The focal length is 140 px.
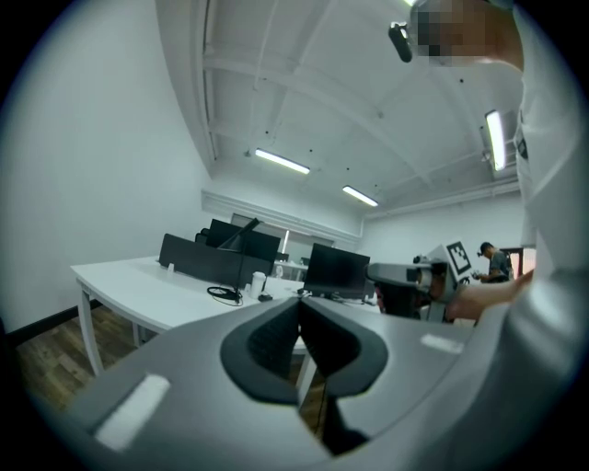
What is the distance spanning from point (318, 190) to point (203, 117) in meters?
3.803

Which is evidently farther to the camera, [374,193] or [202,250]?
[374,193]

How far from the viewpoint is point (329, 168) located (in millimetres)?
3506

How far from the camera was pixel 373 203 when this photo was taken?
362.6 cm

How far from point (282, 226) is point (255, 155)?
2.236 m

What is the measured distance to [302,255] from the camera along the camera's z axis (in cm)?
461.7

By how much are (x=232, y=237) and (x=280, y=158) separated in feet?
7.826

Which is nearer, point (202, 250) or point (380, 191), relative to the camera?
point (202, 250)

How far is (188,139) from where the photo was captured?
1.672 m

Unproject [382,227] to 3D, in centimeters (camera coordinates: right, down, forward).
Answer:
(287.7, -16.9, 419.4)

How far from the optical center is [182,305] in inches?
18.93

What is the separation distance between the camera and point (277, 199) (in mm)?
4099

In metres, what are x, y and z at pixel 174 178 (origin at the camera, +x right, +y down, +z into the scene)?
(-1.984, -0.896, 1.753)

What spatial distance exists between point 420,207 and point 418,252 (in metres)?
1.234

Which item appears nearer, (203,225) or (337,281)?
(337,281)

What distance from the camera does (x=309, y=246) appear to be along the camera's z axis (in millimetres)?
4733

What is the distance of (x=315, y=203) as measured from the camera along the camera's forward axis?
178.51 inches
